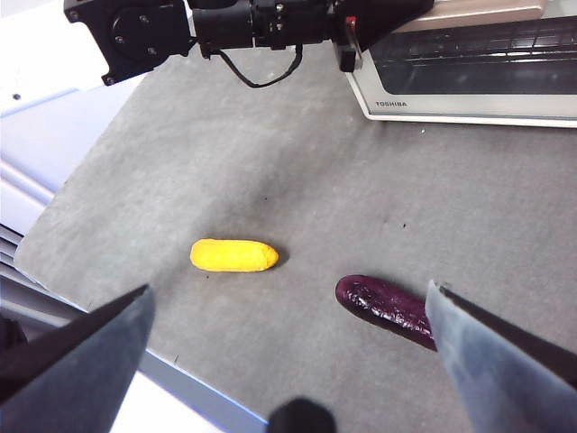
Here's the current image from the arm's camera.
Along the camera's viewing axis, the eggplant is 0.397 metres out.
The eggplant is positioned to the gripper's right.
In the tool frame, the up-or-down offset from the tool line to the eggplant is 0.158 metres down.
